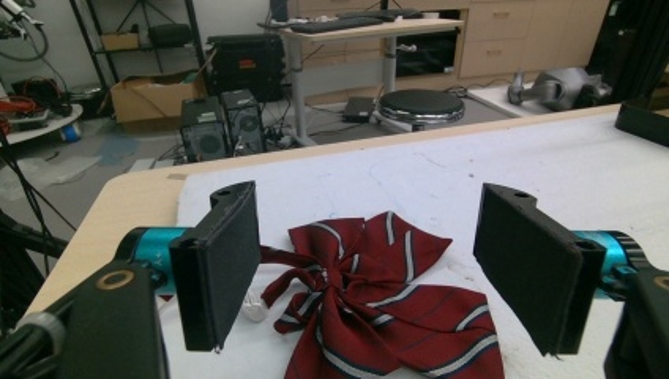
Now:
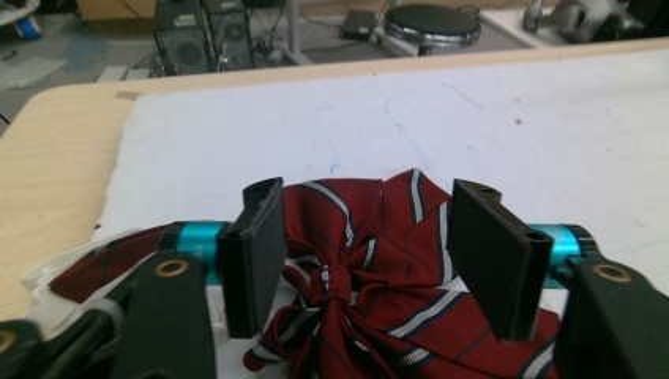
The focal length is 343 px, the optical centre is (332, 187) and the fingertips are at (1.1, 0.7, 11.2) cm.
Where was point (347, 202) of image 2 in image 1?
[340, 233]
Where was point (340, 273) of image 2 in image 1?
[334, 273]
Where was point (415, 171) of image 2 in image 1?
[389, 212]
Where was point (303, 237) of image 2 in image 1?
[310, 253]
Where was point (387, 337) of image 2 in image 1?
[365, 307]
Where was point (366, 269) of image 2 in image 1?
[354, 273]
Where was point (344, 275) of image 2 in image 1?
[337, 274]
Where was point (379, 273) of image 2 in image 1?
[361, 274]
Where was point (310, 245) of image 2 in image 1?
[314, 257]
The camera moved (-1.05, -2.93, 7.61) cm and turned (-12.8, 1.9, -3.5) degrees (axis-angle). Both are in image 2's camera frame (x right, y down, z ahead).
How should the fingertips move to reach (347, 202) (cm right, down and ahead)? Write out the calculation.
Same point in image 1: (340, 233)
Lens distortion: small
Corrected for the turn = (340, 233) rotated by (12.8, -1.9, 3.5) degrees = (328, 156)
Parallax in y = 156 - 202 = -46 px
Pixels from centre = 156 - 187 = -31 px
Depth = (focal length * move down - pixels from centre * move ahead) / parallax = (343 * (-2.93) - (-31) * 7.61) / (-46) = (-1004.99 - (-235.91)) / (-46) = -769.08 / (-46) = 16.7 cm
Right of the camera = (x - centre x) * depth / focal length = (347 - 332) * 16.7 / 343 = 0.7 cm
Down from the camera = (y - centre y) * depth / focal length = (202 - 187) * 16.7 / 343 = 0.7 cm
From the fingertips = (right, down, depth) - fingertips = (0.7, 0.7, 16.7) - (1.1, 0.7, 11.2) = (-0.4, 0.0, 5.5) cm
If I closed now, would that point be between the fingertips? no
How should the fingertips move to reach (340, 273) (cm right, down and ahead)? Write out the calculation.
Same point in image 1: (334, 273)
Lens distortion: small
Corrected for the turn = (334, 273) rotated by (12.8, -1.9, 3.5) degrees = (320, 194)
Parallax in y = 194 - 273 = -79 px
Pixels from centre = 194 - 187 = 7 px
Depth = (focal length * move down - pixels from centre * move ahead) / parallax = (343 * (-2.93) - 7 * 7.61) / (-79) = (-1004.99 - 53.27) / (-79) = -1058.26 / (-79) = 13.4 cm
Right of the camera = (x - centre x) * depth / focal length = (340 - 332) * 13.4 / 343 = 0.3 cm
Down from the camera = (y - centre y) * depth / focal length = (273 - 187) * 13.4 / 343 = 3.4 cm
From the fingertips = (right, down, depth) - fingertips = (0.3, 3.4, 13.4) - (1.1, 0.7, 11.2) = (-0.8, 2.7, 2.2) cm
If I closed now, would that point be between the fingertips? no
